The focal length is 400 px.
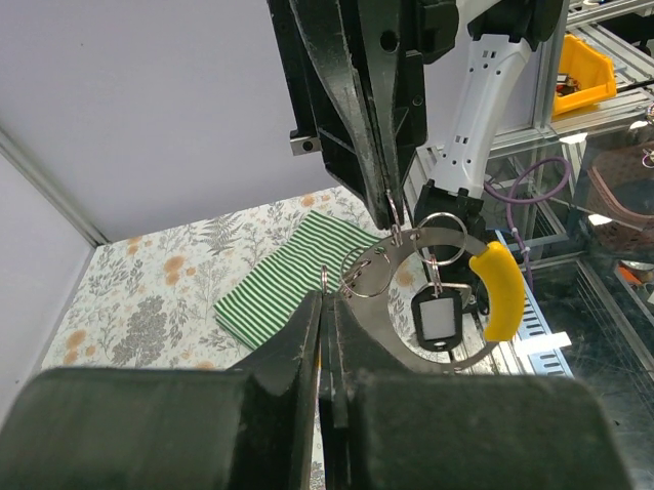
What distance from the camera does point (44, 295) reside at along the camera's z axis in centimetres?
79.8

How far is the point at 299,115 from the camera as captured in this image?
0.225 m

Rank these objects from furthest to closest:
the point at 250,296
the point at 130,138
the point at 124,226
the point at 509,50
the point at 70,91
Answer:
the point at 124,226
the point at 130,138
the point at 70,91
the point at 250,296
the point at 509,50

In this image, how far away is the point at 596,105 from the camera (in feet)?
2.644

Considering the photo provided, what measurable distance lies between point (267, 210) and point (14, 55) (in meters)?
0.504

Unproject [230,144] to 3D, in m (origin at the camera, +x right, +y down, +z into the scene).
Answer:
(-0.198, -0.207, 0.821)

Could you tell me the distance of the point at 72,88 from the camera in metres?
0.722

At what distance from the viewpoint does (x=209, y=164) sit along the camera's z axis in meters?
0.851

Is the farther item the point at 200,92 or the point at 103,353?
the point at 200,92

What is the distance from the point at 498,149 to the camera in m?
0.794

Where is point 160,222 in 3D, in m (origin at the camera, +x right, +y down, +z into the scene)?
(-0.398, -0.053, 0.954)

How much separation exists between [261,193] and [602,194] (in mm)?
658

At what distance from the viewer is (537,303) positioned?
1.790 ft

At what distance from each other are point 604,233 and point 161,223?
35.24 inches

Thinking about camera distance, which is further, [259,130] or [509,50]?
[259,130]

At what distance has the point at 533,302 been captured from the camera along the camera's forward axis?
1.798ft

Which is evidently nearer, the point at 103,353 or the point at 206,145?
the point at 103,353

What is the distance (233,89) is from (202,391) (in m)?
0.788

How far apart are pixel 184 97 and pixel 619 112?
0.846m

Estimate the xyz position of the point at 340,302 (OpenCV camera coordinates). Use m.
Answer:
(0.004, 0.018, 0.126)

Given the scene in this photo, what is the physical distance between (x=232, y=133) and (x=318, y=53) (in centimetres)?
66.9

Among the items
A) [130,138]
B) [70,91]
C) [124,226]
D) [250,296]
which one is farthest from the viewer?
[124,226]

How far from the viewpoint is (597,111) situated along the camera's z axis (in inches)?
31.38
